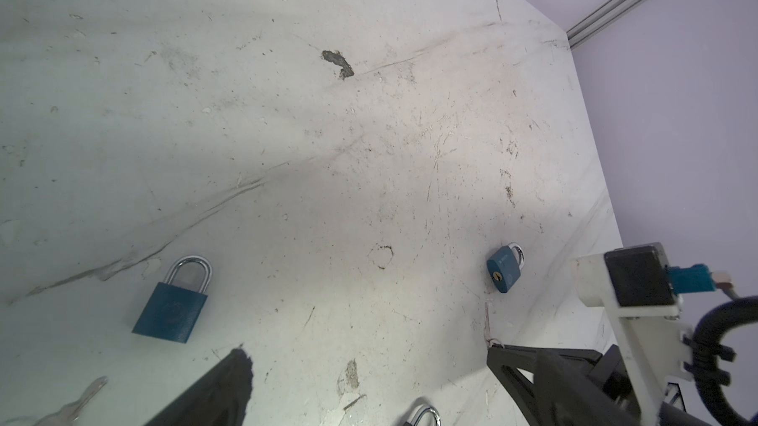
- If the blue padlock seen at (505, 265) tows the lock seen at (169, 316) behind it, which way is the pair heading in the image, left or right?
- Right.
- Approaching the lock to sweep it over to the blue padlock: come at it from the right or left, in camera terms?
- Left.
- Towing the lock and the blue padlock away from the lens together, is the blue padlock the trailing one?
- No.
